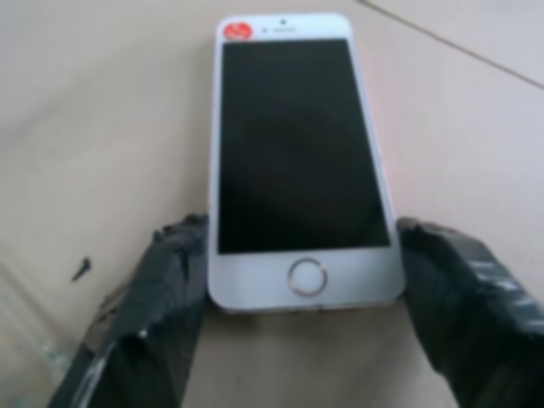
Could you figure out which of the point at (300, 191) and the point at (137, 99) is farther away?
the point at (137, 99)

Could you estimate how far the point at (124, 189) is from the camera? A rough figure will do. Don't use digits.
eleven centimetres

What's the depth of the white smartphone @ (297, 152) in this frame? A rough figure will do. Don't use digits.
eleven centimetres

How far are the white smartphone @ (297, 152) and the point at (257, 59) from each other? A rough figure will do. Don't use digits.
four centimetres

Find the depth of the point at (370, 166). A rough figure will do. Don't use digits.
eleven centimetres

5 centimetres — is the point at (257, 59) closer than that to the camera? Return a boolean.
false

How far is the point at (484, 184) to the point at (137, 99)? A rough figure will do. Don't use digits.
twelve centimetres

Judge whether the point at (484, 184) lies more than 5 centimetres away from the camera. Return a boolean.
true

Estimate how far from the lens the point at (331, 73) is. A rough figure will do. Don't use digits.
twelve centimetres

